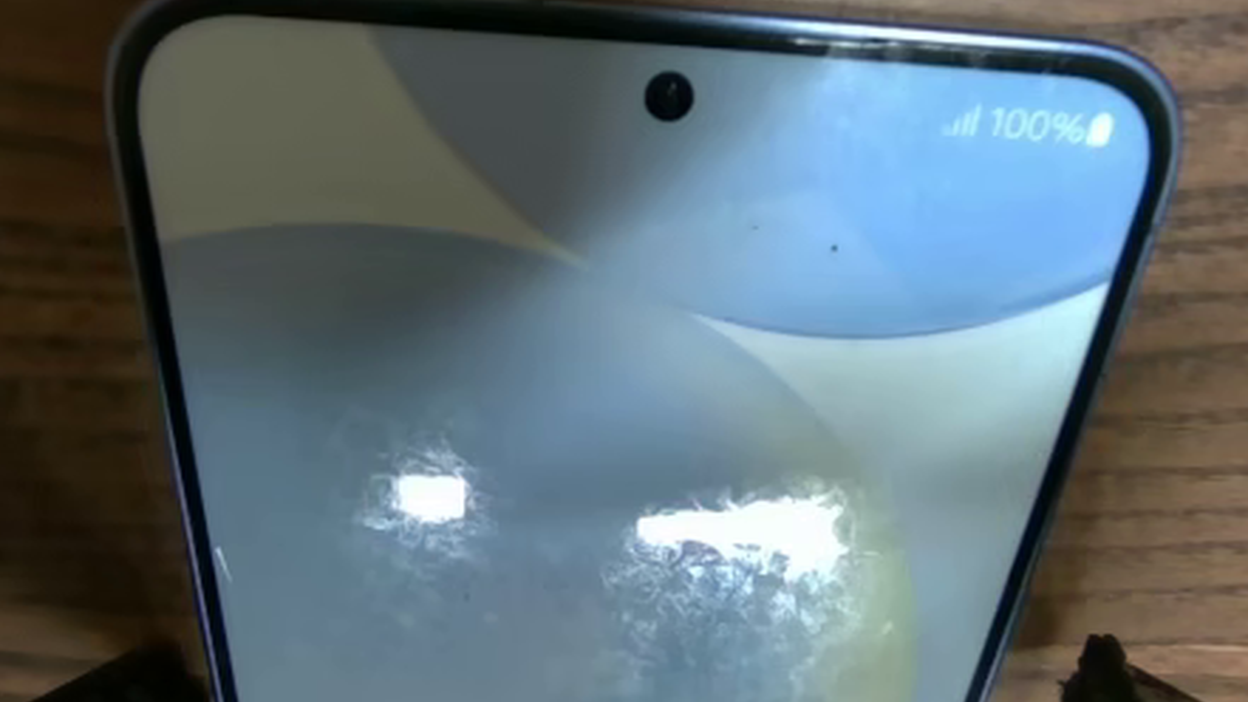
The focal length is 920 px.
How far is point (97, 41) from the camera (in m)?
0.069
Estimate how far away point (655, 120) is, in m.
0.071
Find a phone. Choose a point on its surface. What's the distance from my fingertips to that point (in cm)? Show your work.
Where the fingertips would meet: pixel (626, 700), depth ≈ 9.5 cm
Phone: pixel (638, 287), depth ≈ 7.7 cm
Ahead = object depth − fingertip depth = 7.7 − 9.5 = -1.8 cm
Right of the fingertips ≈ 0.1 cm
Down from the fingertips ≈ -4.1 cm
Total distance = √(ahead² + right² + down²) = √((-1.8)² + 0.1² + (-4.1)²) = 4.5 cm
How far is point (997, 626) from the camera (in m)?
0.098
